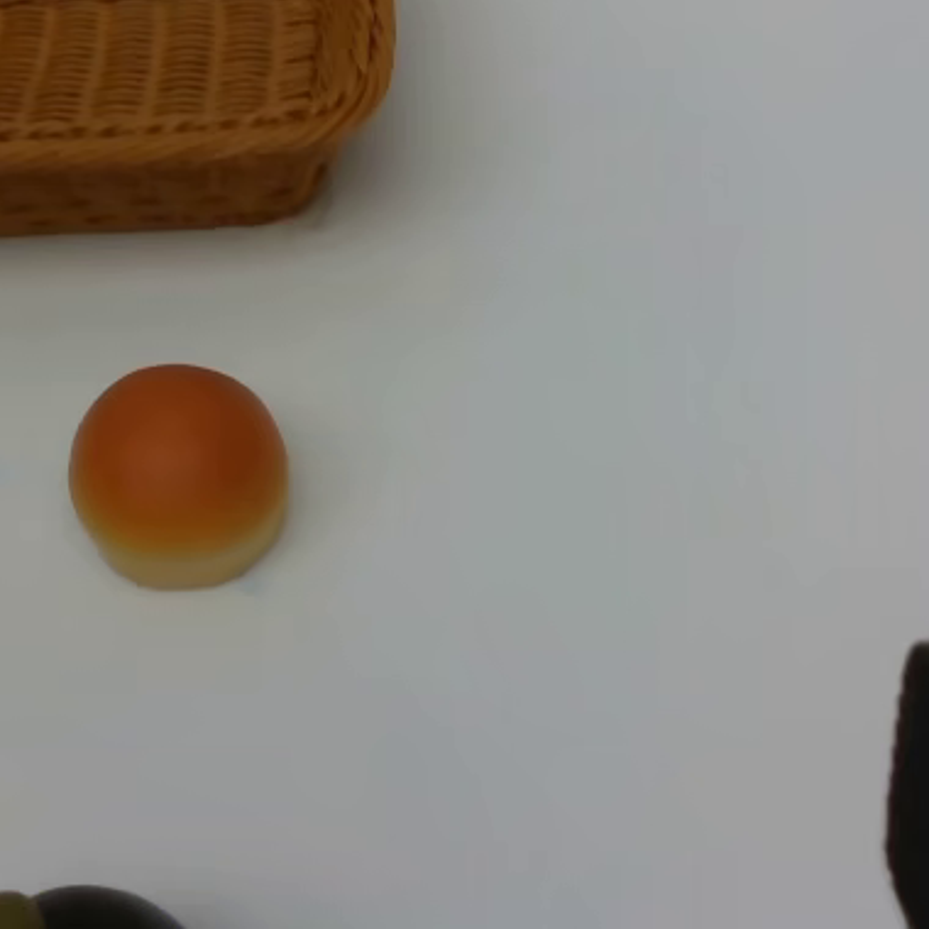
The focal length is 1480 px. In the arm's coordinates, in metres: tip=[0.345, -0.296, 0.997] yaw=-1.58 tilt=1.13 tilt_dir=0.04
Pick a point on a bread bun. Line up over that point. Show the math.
Bread bun: pixel (179, 475)
Where the gripper would land: below the image
Error right in the image ~ -0.047 m
Error up in the image ~ 0.189 m
Image right, in the arm's axes = (cos(yaw), sin(yaw)) = (cos(-1.58), sin(-1.58)) = (-0.009, -1.000)
Image up, in the arm's axes = (-sin(yaw), cos(yaw)) = (1.000, -0.009)
Move = error right * image right + error up * image up = -0.047 * (-0.009, -1.000) + 0.189 * (1.000, -0.009) = (0.189, 0.045) m
Target = tip + move = (0.345, -0.296) + (0.189, 0.045) = (0.534, -0.251) m
Length of the move = sqrt(0.189**2 + 0.045**2) = 0.194 m
Lined up already (within 0.02 m)? 0.194 >= 0.02, so no
